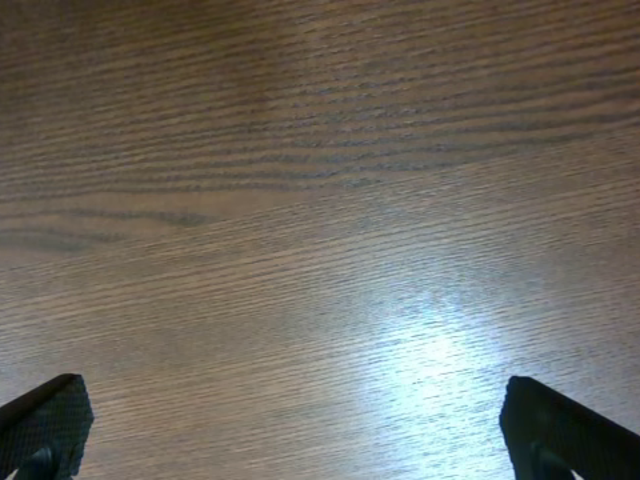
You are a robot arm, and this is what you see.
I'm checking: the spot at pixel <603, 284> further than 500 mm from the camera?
nope

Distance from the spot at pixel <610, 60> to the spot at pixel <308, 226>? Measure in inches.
around 5.5 in

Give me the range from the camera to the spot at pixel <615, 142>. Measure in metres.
around 0.192 m

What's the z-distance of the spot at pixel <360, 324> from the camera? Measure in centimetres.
around 20.1 cm

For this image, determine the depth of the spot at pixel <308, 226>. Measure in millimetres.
around 185 mm

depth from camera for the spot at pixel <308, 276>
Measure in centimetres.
around 19.2 cm

